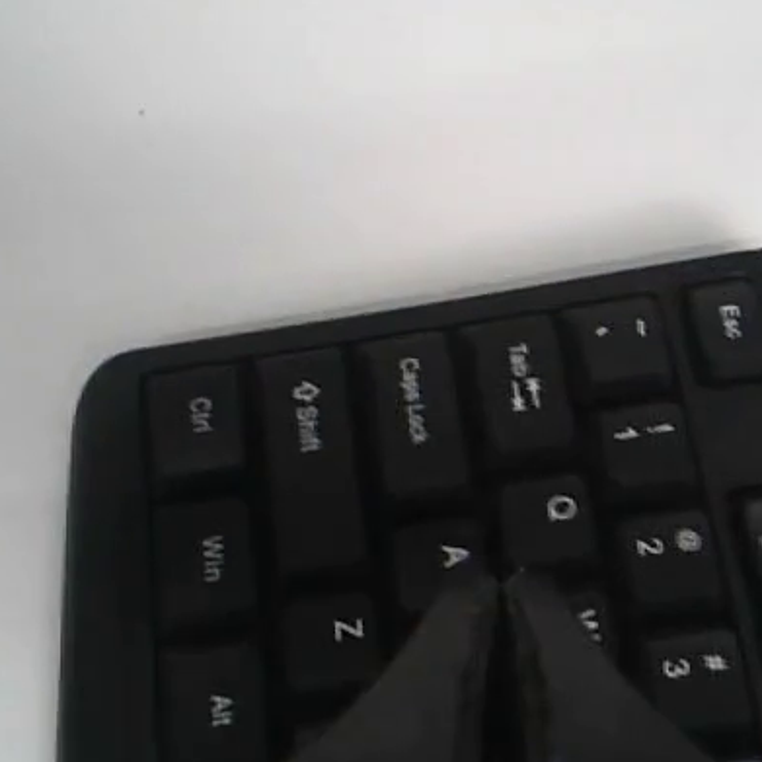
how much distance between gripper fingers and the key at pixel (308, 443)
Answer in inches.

about 2.5 in

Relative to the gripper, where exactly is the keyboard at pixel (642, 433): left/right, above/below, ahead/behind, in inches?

1.0 in right, then 0.6 in up, then 2.0 in forward

